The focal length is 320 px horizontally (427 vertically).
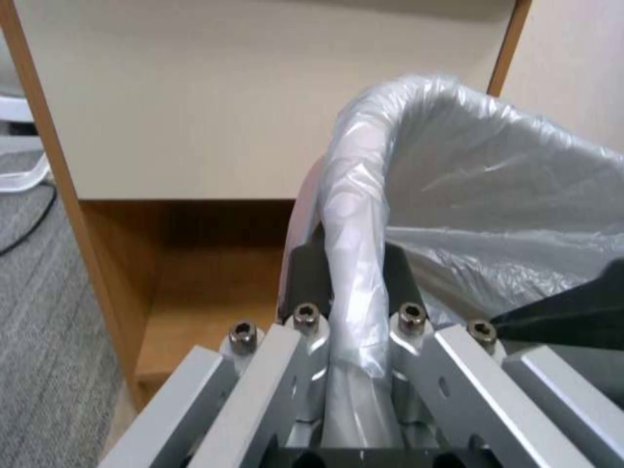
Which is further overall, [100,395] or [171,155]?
[100,395]

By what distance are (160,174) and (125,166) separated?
1.07 inches

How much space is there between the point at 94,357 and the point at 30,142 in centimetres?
59.4

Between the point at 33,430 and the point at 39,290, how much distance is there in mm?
211

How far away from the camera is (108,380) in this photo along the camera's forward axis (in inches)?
18.61

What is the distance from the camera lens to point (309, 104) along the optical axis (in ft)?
0.870

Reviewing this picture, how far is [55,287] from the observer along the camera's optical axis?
56.2cm

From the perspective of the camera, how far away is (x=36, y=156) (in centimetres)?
78.2

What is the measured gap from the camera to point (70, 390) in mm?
456

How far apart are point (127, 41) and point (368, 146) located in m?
0.201

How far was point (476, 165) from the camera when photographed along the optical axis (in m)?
0.138

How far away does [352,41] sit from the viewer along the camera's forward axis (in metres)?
0.243

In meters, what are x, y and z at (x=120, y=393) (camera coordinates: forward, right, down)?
(0.463, -0.281, 0.175)

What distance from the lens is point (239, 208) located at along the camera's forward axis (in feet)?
2.097

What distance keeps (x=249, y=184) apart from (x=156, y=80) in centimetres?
9.9

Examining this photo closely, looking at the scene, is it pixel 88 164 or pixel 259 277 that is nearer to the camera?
pixel 88 164

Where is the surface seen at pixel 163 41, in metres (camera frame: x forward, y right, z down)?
(0.224, -0.106, -0.102)

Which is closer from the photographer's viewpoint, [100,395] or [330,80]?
[330,80]

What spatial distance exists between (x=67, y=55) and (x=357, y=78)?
0.211m

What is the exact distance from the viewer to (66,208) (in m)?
0.281

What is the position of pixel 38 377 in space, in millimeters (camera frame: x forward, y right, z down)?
(463, -402, 158)
